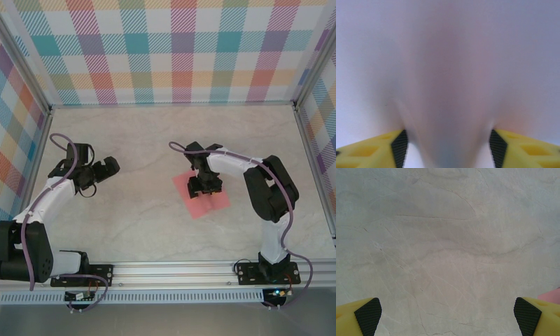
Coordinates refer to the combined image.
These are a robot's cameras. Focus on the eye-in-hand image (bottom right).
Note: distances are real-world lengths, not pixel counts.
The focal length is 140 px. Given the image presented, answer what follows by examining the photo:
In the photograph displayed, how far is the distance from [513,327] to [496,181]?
0.26 metres

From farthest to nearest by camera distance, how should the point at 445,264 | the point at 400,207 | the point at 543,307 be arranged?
the point at 445,264
the point at 400,207
the point at 543,307

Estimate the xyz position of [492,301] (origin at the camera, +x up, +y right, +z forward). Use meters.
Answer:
(-0.080, 0.076, 0.226)

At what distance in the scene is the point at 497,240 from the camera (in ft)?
0.77

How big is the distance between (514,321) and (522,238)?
154mm

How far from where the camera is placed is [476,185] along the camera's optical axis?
0.22m

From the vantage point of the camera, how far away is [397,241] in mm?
170

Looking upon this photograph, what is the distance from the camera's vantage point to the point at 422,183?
0.18 m

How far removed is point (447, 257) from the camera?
0.645 ft

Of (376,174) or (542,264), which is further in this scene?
(542,264)

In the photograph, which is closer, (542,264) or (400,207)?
(400,207)

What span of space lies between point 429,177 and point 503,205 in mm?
137

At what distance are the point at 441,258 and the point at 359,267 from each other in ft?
0.33

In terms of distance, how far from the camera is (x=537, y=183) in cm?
28.1

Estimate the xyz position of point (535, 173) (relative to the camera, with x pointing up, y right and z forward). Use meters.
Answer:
(0.162, 0.183, 0.279)

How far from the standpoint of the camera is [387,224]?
16.6cm

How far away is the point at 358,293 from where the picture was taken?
152 mm
